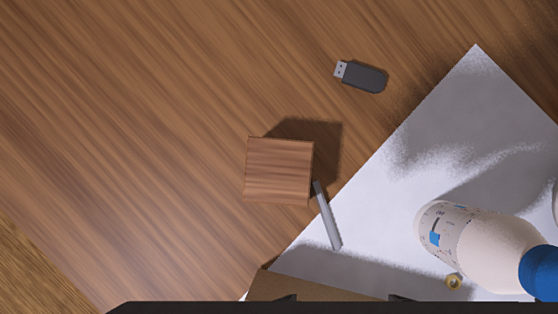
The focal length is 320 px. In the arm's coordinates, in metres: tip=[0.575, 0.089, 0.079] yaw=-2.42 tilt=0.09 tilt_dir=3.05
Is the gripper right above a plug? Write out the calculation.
Plug: at (360, 76)
Spot straight below the gripper: (322, 235)
Error right in the picture ≈ 0.034 m
Error up in the picture ≈ 0.147 m
Picture right, in the arm's axes = (cos(yaw), sin(yaw)) = (cos(-2.42), sin(-2.42)) = (-0.751, -0.661)
Picture up, in the arm's axes = (-sin(yaw), cos(yaw)) = (0.661, -0.751)
Move = error right × picture right + error up × picture up = 0.034 × (-0.751, -0.661) + 0.147 × (0.661, -0.751) = (0.072, -0.133) m
New position = tip + move = (0.575, 0.089) + (0.072, -0.133) = (0.647, -0.044) m
Distance to move = √(0.072² + (-0.133)²) = 0.151 m
Lined up (within 0.02 m)? 0.151 ≥ 0.02, so no
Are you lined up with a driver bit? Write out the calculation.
Driver bit: at (325, 215)
Spot straight below the gripper: (322, 235)
Error right in the picture ≈ 0.002 m
Error up in the picture ≈ 0.021 m
Picture right, in the arm's axes = (cos(yaw), sin(yaw)) = (cos(-2.42), sin(-2.42)) = (-0.751, -0.661)
Picture up, in the arm's axes = (-sin(yaw), cos(yaw)) = (0.661, -0.751)
Move = error right × picture right + error up × picture up = 0.002 × (-0.751, -0.661) + 0.021 × (0.661, -0.751) = (0.012, -0.017) m
New position = tip + move = (0.575, 0.089) + (0.012, -0.017) = (0.587, 0.072) m
Distance to move = √(0.012² + (-0.017)²) = 0.021 m
Lined up (within 0.02 m)? 0.021 ≥ 0.02, so no
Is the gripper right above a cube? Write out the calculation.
Cube: at (278, 171)
Spot straight below the gripper: (322, 235)
Error right in the picture ≈ -0.038 m
Error up in the picture ≈ 0.061 m
Picture right, in the arm's axes = (cos(yaw), sin(yaw)) = (cos(-2.42), sin(-2.42)) = (-0.751, -0.661)
Picture up, in the arm's axes = (-sin(yaw), cos(yaw)) = (0.661, -0.751)
Move = error right × picture right + error up × picture up = -0.038 × (-0.751, -0.661) + 0.061 × (0.661, -0.751) = (0.069, -0.021) m
New position = tip + move = (0.575, 0.089) + (0.069, -0.021) = (0.644, 0.068) m
Distance to move = √(0.069² + (-0.021)²) = 0.072 m
Lined up (within 0.02 m)? 0.072 ≥ 0.02, so no
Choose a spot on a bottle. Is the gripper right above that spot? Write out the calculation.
Bottle: at (501, 252)
Spot straight below the gripper: (322, 235)
Error right in the picture ≈ 0.095 m
Error up in the picture ≈ 0.015 m (measured in the arm's xy plane; from this camera angle, the point appears below the landing spot)
Picture right, in the arm's axes = (cos(yaw), sin(yaw)) = (cos(-2.42), sin(-2.42)) = (-0.751, -0.661)
Picture up, in the arm's axes = (-sin(yaw), cos(yaw)) = (0.661, -0.751)
Move = error right × picture right + error up × picture up = 0.095 × (-0.751, -0.661) + 0.015 × (0.661, -0.751) = (-0.061, -0.074) m
New position = tip + move = (0.575, 0.089) + (-0.061, -0.074) = (0.514, 0.015) m
Distance to move = √((-0.061)² + (-0.074)²) = 0.096 m
Lined up (within 0.02 m)? 0.096 ≥ 0.02, so no
